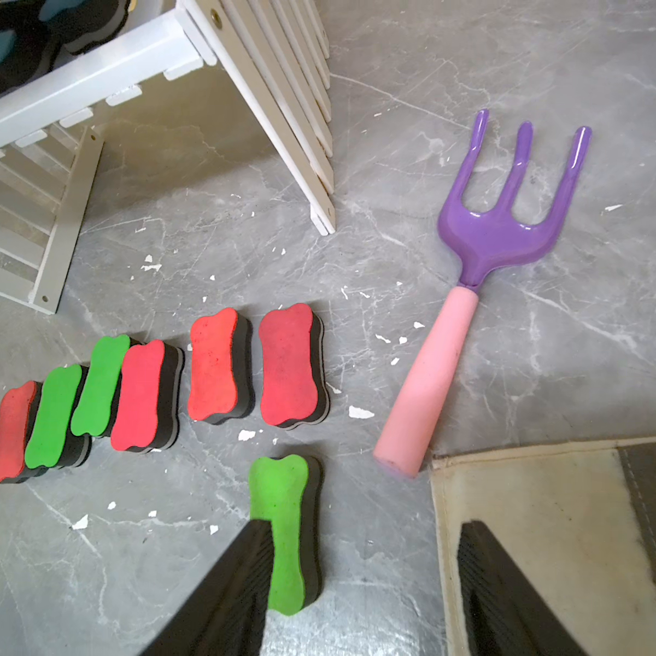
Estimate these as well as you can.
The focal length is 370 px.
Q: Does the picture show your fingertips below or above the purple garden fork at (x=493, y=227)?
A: Below.
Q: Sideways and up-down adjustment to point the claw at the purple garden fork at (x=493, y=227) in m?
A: Right: 0.082 m, up: 0.040 m.
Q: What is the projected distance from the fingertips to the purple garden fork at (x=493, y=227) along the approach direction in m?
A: 0.168 m.
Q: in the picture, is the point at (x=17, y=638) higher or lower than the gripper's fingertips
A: Lower.
